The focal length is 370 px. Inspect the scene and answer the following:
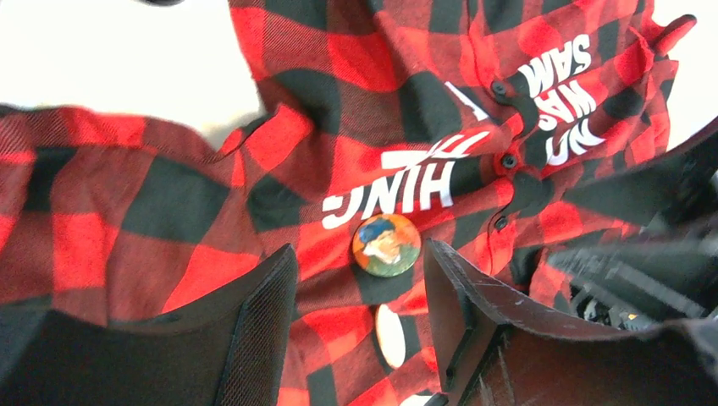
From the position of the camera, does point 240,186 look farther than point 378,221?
No

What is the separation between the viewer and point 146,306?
18.0 cm

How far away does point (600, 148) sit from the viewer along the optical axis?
0.349 m

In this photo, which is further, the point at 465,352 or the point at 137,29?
the point at 137,29

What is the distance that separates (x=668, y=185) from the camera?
0.253 meters

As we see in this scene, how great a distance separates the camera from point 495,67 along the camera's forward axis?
0.294 m

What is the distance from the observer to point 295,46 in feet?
0.643

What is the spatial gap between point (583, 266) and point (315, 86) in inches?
7.58

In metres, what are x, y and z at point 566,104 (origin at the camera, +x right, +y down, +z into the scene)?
(0.189, -0.093, 0.342)

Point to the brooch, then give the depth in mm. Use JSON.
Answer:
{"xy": [386, 245], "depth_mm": 231}

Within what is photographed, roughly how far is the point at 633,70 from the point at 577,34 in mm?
107

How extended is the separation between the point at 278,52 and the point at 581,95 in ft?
1.006

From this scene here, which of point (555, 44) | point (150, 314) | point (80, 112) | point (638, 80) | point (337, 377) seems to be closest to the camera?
point (80, 112)

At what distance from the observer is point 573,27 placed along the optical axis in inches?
13.06

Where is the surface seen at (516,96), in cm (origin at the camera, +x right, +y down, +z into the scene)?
(12.0, -8.5, 29.0)

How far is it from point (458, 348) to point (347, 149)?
4.55 inches

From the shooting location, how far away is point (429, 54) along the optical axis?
24.0 cm

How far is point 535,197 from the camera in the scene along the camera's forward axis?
306mm
